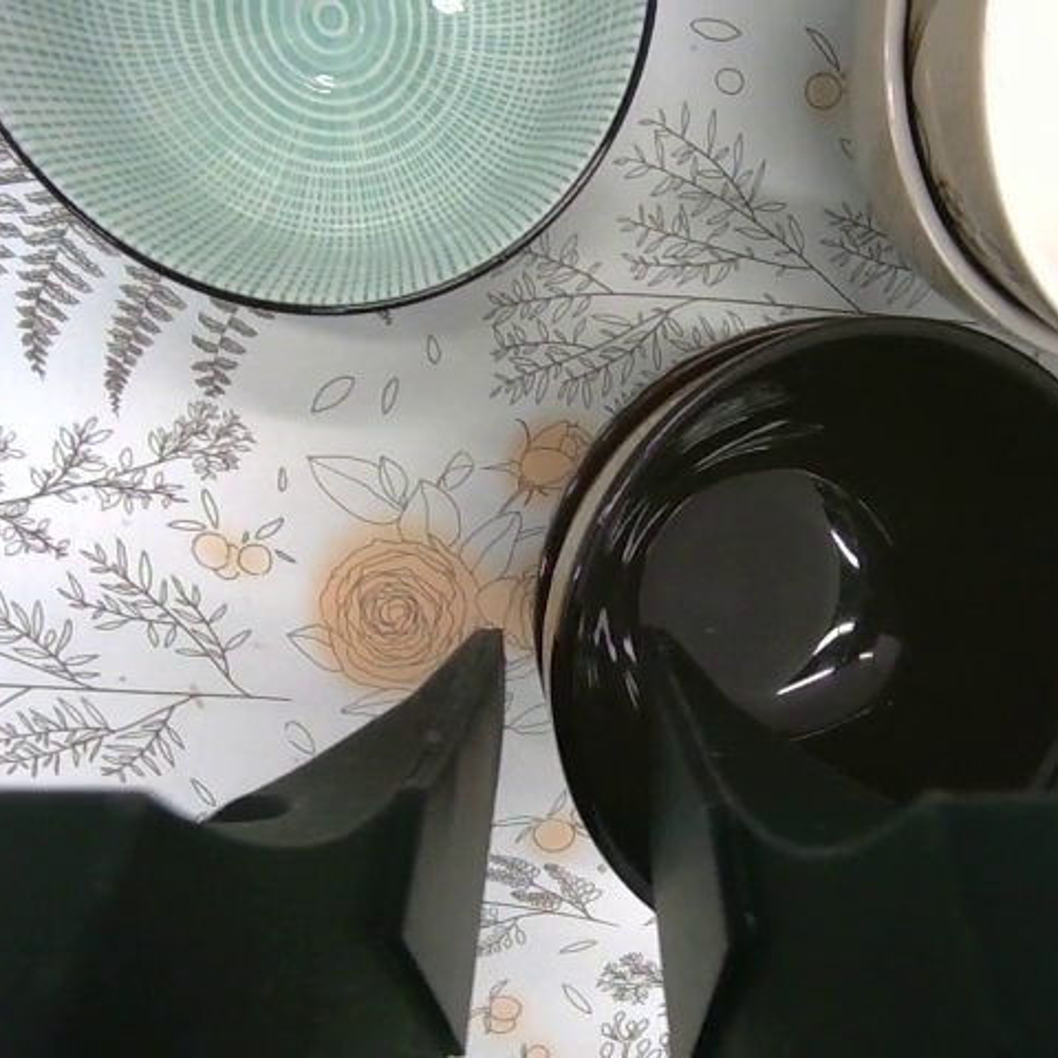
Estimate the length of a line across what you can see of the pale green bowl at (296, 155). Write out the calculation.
True size ≈ 9.2 cm
Edges: (20, 156), (600, 156)
Apparent size = 600 - 20 = 580 px
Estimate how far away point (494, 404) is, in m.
0.210
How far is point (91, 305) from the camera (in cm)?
19.5
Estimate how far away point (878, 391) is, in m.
0.154
